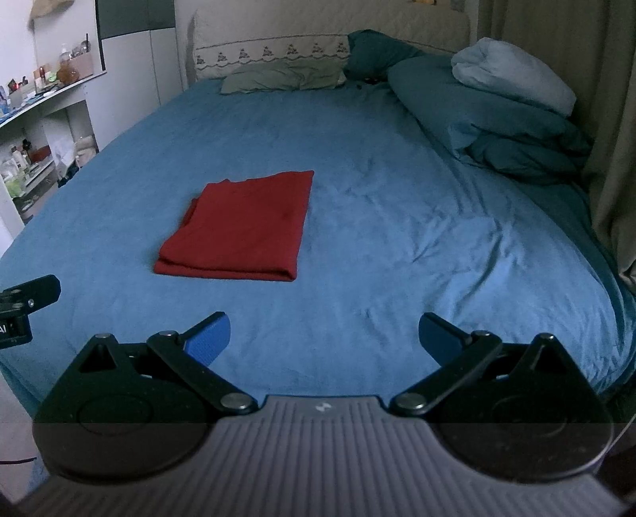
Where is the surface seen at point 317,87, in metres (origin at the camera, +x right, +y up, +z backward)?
(-0.035, 0.889, -1.349)

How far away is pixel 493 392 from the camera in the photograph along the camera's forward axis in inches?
2.22

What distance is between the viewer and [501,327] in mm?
351

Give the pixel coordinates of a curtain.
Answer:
(612,119)

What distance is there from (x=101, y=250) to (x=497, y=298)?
2.273 ft

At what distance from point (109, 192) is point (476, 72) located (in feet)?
3.64

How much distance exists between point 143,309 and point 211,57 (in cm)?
177.4

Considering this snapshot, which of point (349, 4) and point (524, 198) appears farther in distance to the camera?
point (349, 4)

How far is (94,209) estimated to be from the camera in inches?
22.14

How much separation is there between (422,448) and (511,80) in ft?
3.16

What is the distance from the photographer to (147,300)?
1.223 feet

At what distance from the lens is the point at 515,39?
3.533ft

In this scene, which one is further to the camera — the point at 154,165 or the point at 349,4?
the point at 349,4

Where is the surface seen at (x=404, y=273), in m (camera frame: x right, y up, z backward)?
(0.119, -0.020, -0.431)

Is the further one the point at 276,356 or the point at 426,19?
the point at 426,19

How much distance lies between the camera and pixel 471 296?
39.5cm

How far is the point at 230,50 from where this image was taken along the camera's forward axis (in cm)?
142.8

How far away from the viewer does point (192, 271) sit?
1.358 ft
